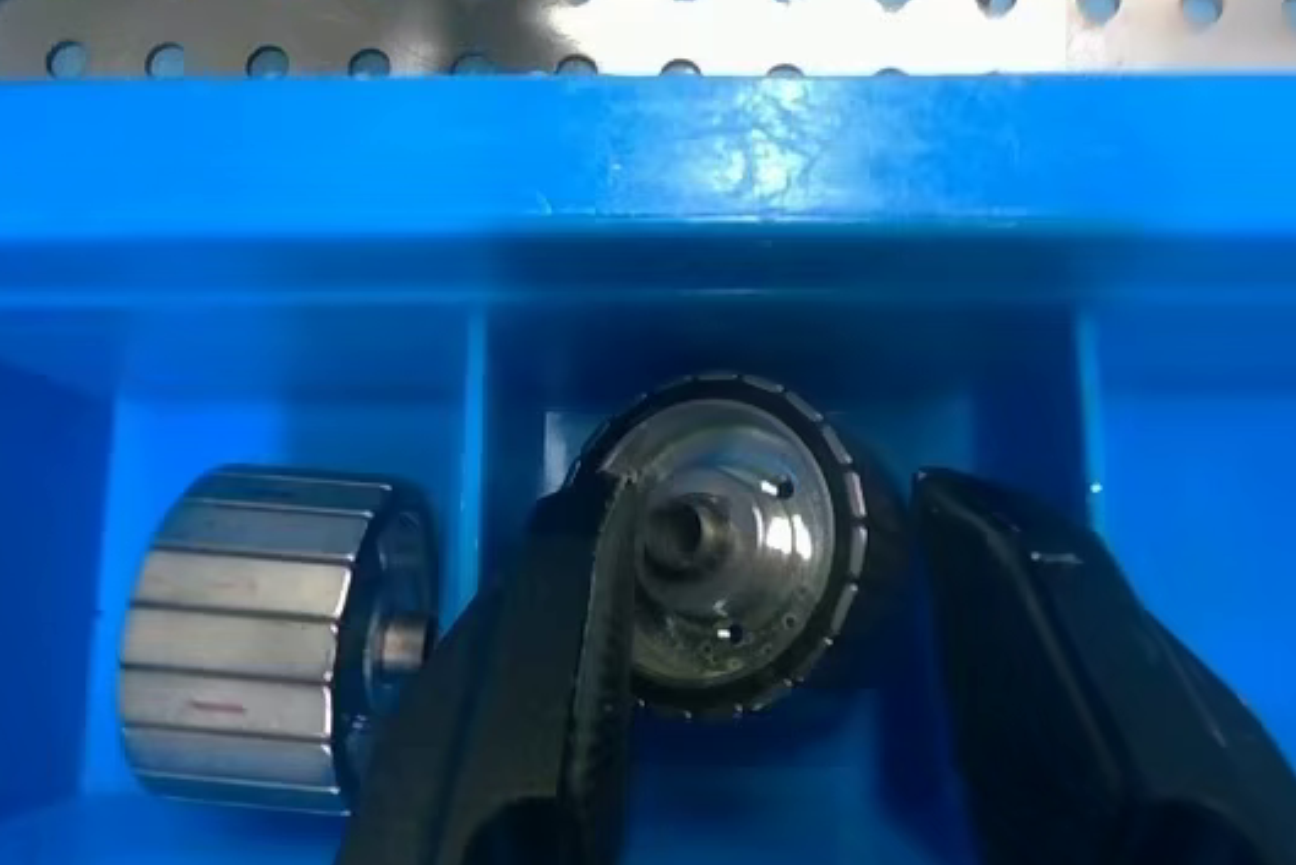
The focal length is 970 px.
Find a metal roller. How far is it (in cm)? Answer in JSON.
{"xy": [278, 623], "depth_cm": 9.1}
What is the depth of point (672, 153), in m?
0.083
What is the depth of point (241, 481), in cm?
9.9
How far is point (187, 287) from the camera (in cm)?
9.1
